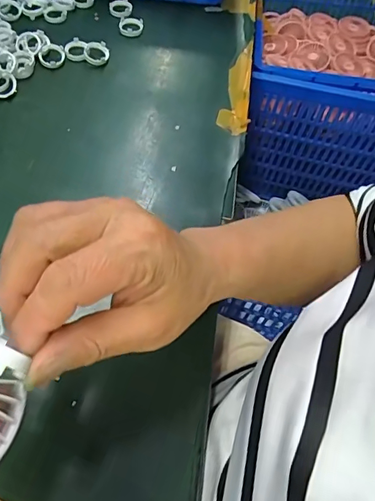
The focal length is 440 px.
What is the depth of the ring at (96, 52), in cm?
47.0
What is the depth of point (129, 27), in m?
0.49
